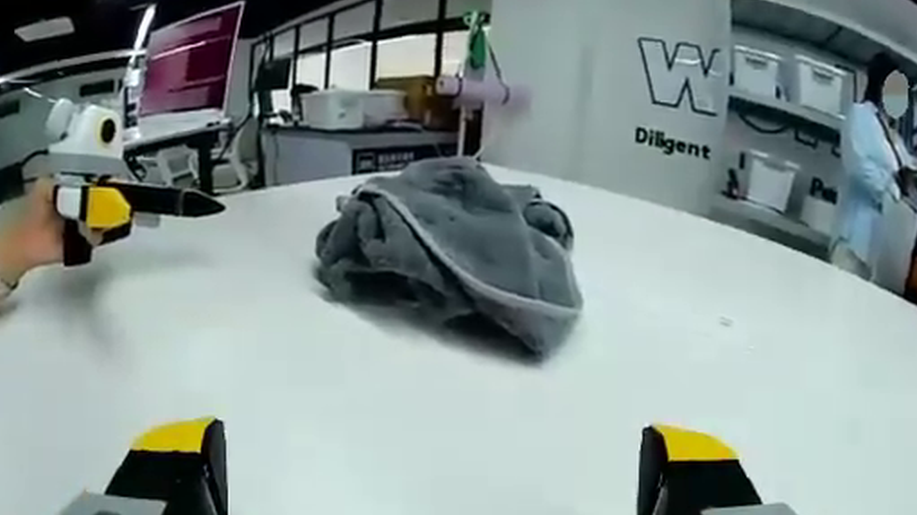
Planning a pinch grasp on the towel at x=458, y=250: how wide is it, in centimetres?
20.0 centimetres wide.

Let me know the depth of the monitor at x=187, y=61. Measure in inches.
The depth is 24.1 inches.

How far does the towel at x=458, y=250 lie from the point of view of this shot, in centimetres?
The camera is 26.6 centimetres from the towel at x=458, y=250.

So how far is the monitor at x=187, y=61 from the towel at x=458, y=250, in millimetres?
Somewhere around 758 millimetres.

